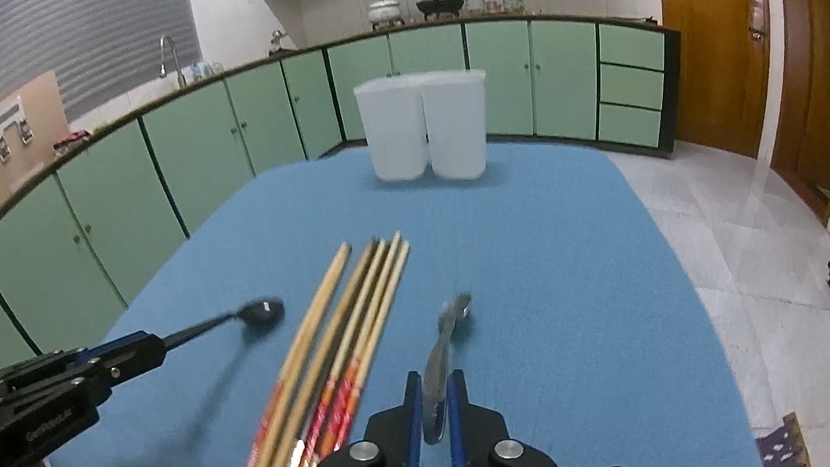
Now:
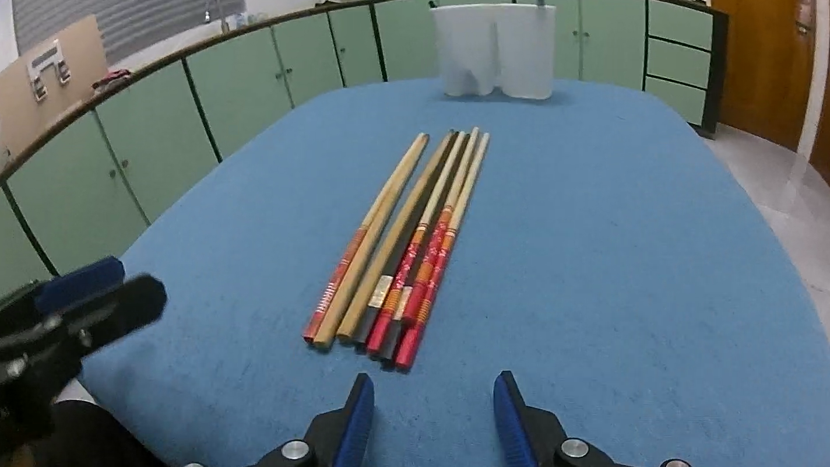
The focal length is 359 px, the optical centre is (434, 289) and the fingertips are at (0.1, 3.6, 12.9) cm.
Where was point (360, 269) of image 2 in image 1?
[279, 429]
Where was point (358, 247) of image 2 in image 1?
[276, 405]
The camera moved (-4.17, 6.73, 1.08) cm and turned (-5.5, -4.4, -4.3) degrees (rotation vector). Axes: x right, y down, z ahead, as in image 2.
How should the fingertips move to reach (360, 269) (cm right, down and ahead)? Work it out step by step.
Match in image 1: (279, 429)
Lens distortion: too large to triangulate
Depth by eye ≈ 18.3 cm
Right of the camera = (x − centre x) × depth / focal length = (360 − 434) × 18.3 / 359 = -3.8 cm
Down from the camera = (y − centre y) × depth / focal length = (269 − 289) × 18.3 / 359 = -1.0 cm
From the fingertips = (right, down, depth) − fingertips = (-3.8, -1.0, 18.3) − (0.1, 3.6, 12.9) = (-3.9, -4.6, 5.4) cm
Between the fingers? no
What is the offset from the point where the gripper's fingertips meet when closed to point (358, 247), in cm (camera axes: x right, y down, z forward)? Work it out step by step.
Match in image 1: (276, 405)
Lens distortion: too large to triangulate
Depth by eye ≈ 19.5 cm
Right of the camera = (x − centre x) × depth / focal length = (358 − 434) × 19.5 / 359 = -4.1 cm
Down from the camera = (y − centre y) × depth / focal length = (247 − 289) × 19.5 / 359 = -2.3 cm
From the fingertips = (right, down, depth) − fingertips = (-4.1, -2.3, 19.5) − (0.1, 3.6, 12.9) = (-4.2, -5.9, 6.6) cm
Between the fingers? no
